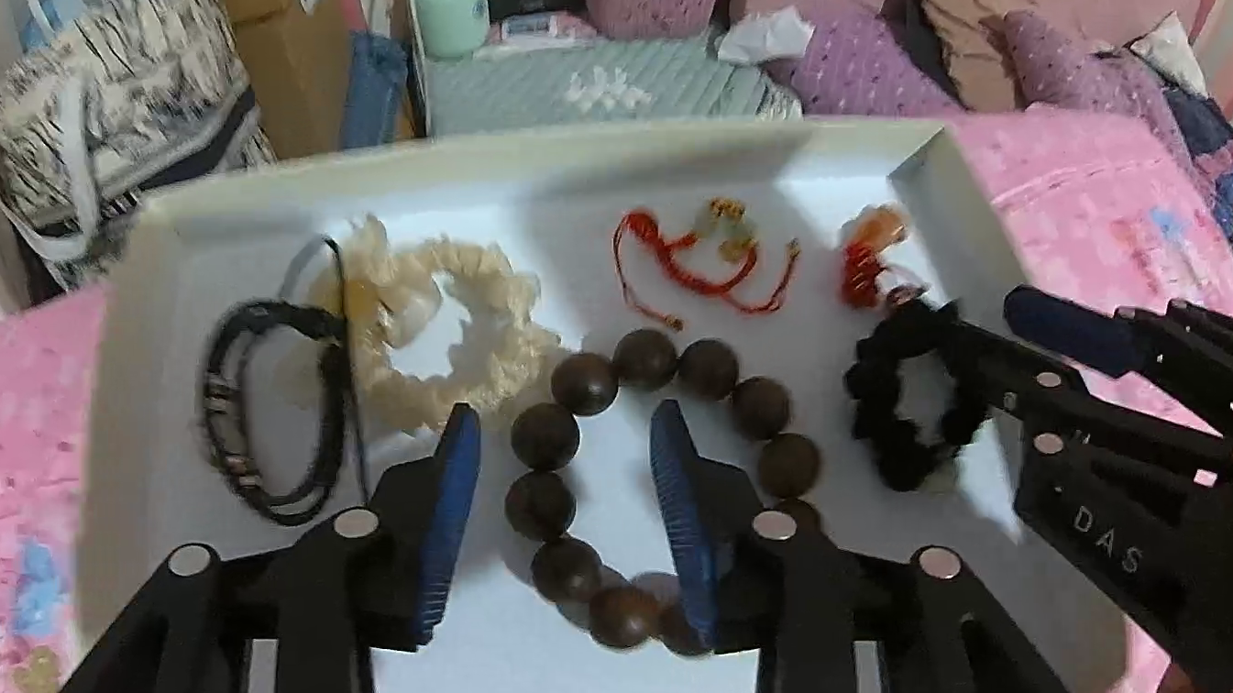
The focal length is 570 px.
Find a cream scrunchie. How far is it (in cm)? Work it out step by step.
Pixel: (391, 289)
Edges: (351, 329), (532, 309)
Span in pixels = sqrt((532 - 351)^2 + (329 - 309)^2) = 182 px
Real span ≈ 5.2 cm
Depth = focal length * real span / span in pixels = 570 * 5.2 / 182 = 16.3 cm
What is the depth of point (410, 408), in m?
0.16
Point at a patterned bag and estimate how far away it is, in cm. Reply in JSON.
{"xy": [137, 99], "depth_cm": 32.0}
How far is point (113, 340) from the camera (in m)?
0.15
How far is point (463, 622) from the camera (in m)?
0.14
